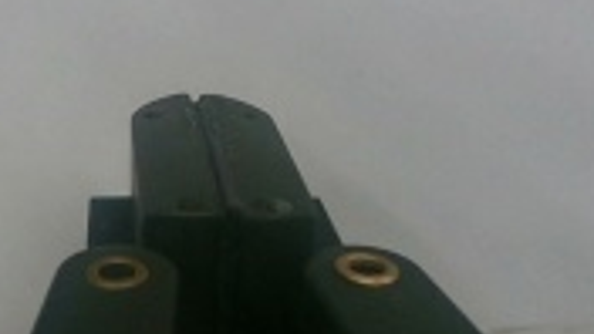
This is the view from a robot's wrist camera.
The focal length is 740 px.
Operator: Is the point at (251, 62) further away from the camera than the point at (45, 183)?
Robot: Yes
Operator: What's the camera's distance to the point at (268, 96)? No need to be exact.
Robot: I'd say 146 mm.
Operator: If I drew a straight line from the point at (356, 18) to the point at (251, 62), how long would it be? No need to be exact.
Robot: Approximately 25 mm.
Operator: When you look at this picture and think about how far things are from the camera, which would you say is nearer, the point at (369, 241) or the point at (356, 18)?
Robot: The point at (369, 241) is the nearer one.
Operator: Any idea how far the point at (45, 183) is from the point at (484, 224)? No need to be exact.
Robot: ~79 mm
